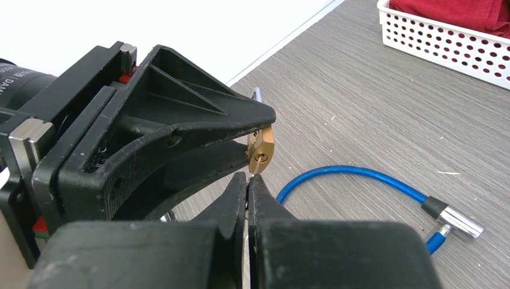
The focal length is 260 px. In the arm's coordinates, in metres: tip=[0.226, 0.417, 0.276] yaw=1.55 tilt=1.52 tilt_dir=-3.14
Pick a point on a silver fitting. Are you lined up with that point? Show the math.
Silver fitting: at (462, 224)
Going straight down, the gripper lands at: (246, 179)
Error right in the image ≈ 0.171 m
Error up in the image ≈ 0.031 m, after correcting for the viewing angle (in raw pixels, the point is below the landing spot)
Image right, in the arm's axes = (cos(yaw), sin(yaw)) = (cos(1.55), sin(1.55)) = (0.021, 1.000)
Image up, in the arm's axes = (-sin(yaw), cos(yaw)) = (-1.000, 0.021)
Move = error right · image right + error up · image up = 0.171 · (0.021, 1.000) + 0.031 · (-1.000, 0.021) = (-0.027, 0.172) m
Goal = tip + move = (0.226, 0.417) + (-0.027, 0.172) = (0.199, 0.589) m
Length of the move = √((-0.027)² + 0.172²) = 0.174 m
Lined up (within 0.02 m)? 0.174 ≥ 0.02, so no
